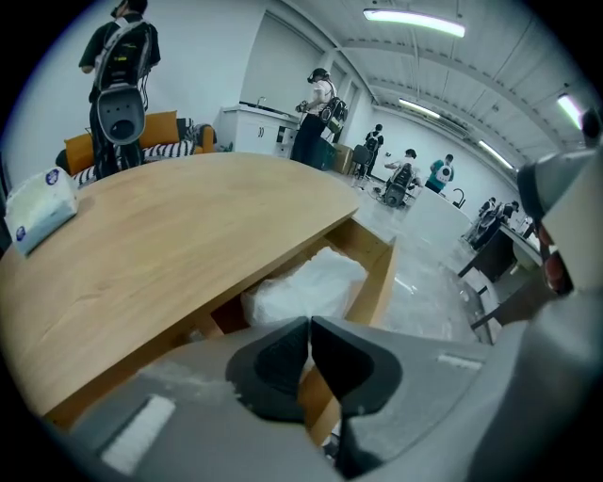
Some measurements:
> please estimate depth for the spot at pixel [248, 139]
~1.342 m
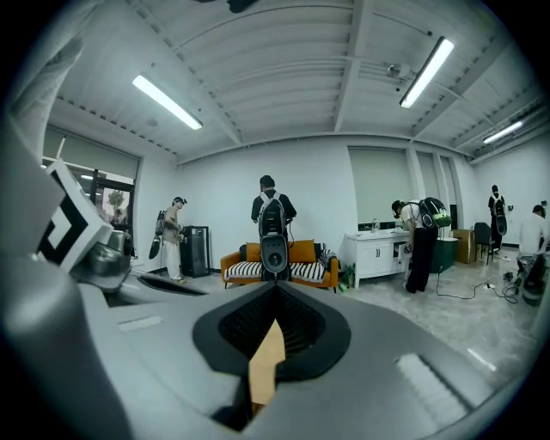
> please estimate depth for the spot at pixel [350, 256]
~1.789 m
